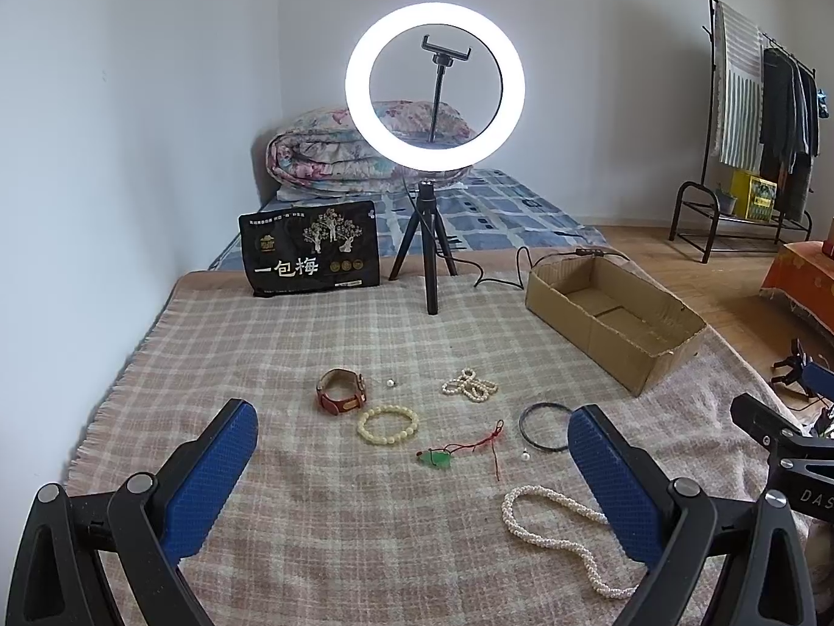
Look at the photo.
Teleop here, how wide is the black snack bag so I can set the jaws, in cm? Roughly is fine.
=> 15 cm.
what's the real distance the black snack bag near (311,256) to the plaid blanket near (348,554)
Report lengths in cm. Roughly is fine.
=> 47 cm.
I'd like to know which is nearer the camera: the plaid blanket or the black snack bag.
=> The plaid blanket.
